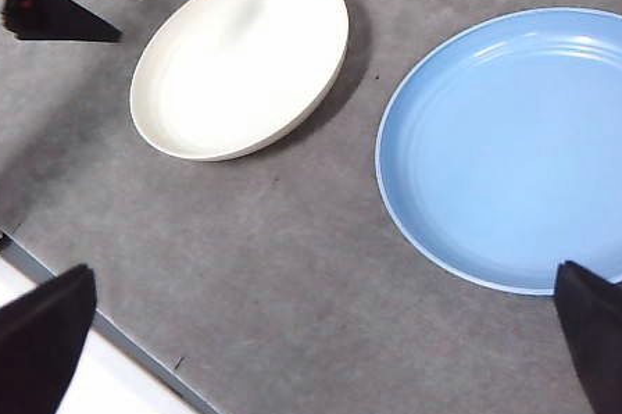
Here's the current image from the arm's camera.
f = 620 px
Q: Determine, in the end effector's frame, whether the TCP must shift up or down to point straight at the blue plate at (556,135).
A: down
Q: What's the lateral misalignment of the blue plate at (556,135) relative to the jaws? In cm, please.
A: 14 cm to the right
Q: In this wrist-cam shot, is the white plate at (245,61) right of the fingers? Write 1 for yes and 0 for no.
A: 0
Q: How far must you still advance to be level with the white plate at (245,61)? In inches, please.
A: 17 in
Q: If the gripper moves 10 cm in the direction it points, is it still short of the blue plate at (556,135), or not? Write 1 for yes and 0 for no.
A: 1
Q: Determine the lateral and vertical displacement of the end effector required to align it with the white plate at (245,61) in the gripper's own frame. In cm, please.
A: 7 cm to the left, then 7 cm down
